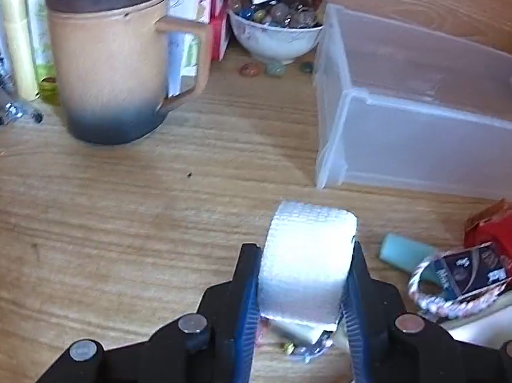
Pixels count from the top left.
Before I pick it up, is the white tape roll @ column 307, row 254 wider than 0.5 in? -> Yes
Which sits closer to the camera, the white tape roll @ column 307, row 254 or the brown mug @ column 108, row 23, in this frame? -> Pretty sure it's the white tape roll.
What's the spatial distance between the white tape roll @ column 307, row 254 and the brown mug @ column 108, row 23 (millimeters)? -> Roughly 176 mm in a straight line.
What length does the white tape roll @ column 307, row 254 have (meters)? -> It's about 0.038 m long.
